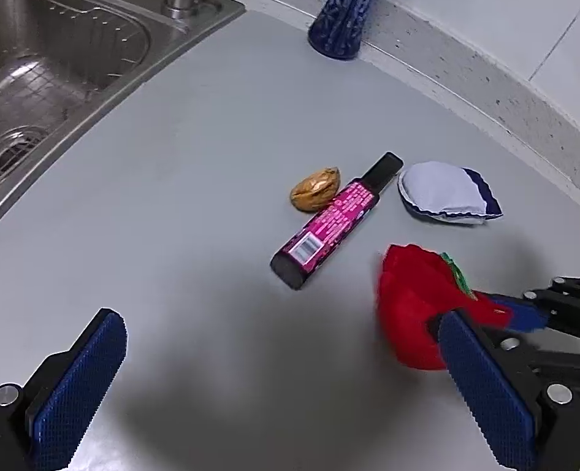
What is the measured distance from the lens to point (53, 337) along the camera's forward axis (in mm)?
166

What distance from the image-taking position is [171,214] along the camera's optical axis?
8.65 inches

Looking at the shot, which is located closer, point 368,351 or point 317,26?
point 368,351

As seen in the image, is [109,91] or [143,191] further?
[109,91]

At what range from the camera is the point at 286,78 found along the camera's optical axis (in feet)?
1.01

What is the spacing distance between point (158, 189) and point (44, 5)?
0.34 meters

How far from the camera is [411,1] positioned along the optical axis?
1.068ft

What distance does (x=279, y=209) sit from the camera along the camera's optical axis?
0.24 meters

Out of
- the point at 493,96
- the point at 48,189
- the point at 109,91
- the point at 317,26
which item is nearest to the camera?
the point at 48,189

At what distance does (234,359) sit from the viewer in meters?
0.19

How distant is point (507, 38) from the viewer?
1.000 ft

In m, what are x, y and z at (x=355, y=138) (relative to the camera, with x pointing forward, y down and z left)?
(0.293, -0.077, -0.053)

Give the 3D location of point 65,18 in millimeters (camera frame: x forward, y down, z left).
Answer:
(321, -243, 257)

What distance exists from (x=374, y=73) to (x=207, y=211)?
0.23 meters

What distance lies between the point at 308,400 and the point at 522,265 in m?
0.22

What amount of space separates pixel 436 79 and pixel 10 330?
1.449ft

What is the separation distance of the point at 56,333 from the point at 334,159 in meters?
0.22

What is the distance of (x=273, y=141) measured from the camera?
0.881 feet

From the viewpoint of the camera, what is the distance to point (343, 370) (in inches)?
7.97

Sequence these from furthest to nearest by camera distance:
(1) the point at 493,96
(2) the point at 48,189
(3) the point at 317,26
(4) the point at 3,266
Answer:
(1) the point at 493,96, (3) the point at 317,26, (2) the point at 48,189, (4) the point at 3,266

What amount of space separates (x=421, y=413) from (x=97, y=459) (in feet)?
0.59

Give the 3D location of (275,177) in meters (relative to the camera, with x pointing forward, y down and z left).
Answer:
(0.254, -0.039, 0.010)
